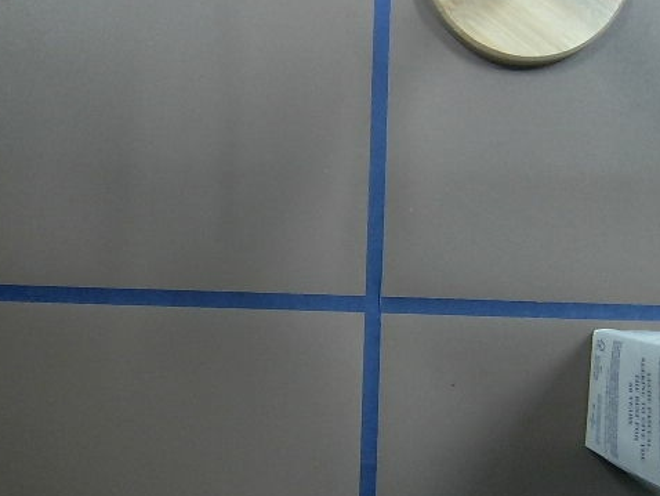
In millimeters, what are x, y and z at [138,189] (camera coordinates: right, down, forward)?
(-115, -35, 380)

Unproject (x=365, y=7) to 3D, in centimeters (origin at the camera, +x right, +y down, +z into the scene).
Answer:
(2.1, -14.6, 38.6)

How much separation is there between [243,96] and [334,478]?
0.235 metres

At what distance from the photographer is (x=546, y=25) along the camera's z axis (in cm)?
38.0

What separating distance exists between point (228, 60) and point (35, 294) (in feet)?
0.596

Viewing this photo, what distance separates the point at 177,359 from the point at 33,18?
223mm

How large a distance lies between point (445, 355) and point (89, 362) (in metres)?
0.212

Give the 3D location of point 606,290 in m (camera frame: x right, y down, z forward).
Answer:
(0.166, 0.026, 0.392)

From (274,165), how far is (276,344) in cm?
10.8

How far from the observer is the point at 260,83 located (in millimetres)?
383

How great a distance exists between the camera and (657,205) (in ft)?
1.289

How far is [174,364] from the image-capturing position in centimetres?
38.1

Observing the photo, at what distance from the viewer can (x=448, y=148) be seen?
1.272ft

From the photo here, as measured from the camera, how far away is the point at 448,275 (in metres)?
0.388

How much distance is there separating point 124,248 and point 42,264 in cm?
5.0

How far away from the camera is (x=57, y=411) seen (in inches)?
14.86

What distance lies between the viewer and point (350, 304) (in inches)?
15.16

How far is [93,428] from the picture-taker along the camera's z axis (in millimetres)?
378
